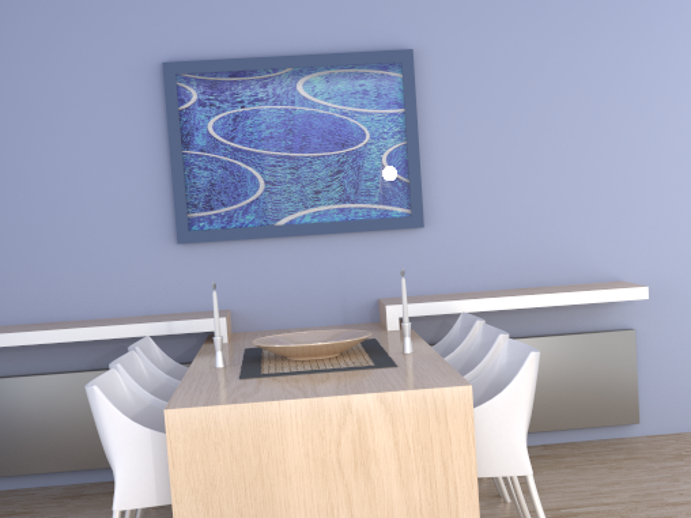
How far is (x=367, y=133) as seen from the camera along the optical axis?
6155 mm

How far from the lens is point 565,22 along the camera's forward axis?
6251 millimetres

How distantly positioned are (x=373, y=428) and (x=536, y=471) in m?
2.04

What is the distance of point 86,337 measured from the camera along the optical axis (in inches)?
226

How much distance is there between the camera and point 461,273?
6.28m

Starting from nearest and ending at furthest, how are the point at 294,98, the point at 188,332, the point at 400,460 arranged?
the point at 400,460 → the point at 188,332 → the point at 294,98

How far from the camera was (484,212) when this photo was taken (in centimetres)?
627

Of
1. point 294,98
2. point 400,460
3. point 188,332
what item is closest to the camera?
point 400,460

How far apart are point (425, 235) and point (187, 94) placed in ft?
4.58

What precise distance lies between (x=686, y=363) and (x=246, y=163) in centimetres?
255

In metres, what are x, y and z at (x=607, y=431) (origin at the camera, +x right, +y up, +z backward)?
(1.40, -0.92, -6.35)

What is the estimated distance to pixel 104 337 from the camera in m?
5.74

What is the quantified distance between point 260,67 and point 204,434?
2.69 metres

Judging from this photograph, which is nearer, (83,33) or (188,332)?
(188,332)

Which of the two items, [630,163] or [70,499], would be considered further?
[630,163]

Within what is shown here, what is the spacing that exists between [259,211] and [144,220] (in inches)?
23.0

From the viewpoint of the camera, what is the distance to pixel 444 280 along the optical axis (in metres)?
6.27

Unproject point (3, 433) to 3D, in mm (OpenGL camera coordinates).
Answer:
(-1717, -877, -6113)

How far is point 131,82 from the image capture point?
20.2ft

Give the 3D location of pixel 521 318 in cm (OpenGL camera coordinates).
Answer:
(93, -31, -630)

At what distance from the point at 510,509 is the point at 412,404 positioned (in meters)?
1.37

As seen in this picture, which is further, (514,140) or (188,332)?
(514,140)

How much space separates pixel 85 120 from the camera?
6.15 meters
